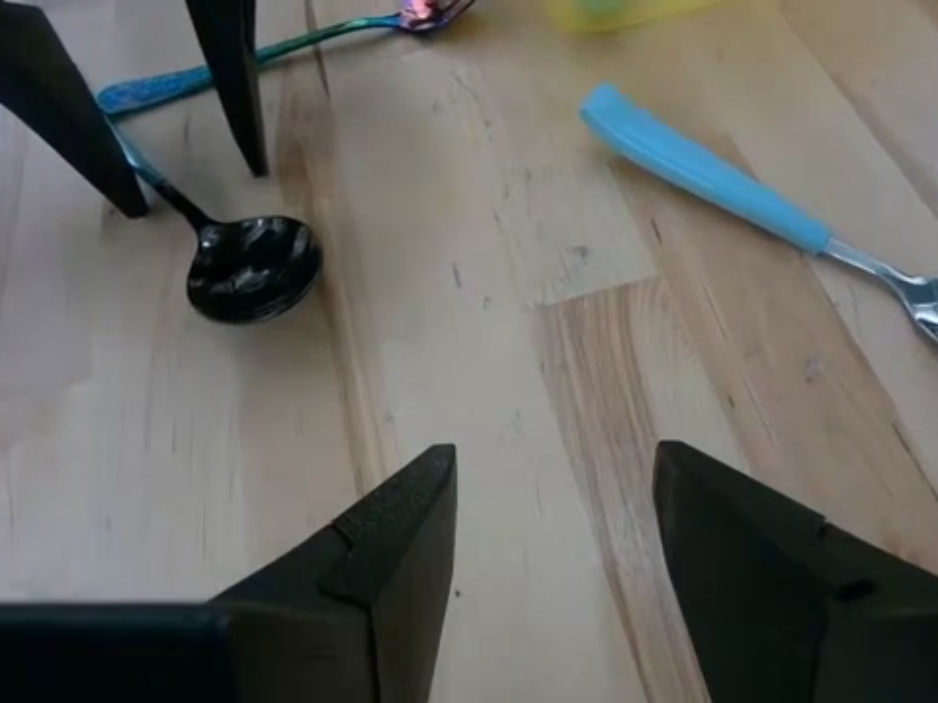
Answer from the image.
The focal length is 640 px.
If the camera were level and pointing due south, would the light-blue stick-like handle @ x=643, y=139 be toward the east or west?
west
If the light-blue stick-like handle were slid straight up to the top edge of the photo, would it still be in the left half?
no
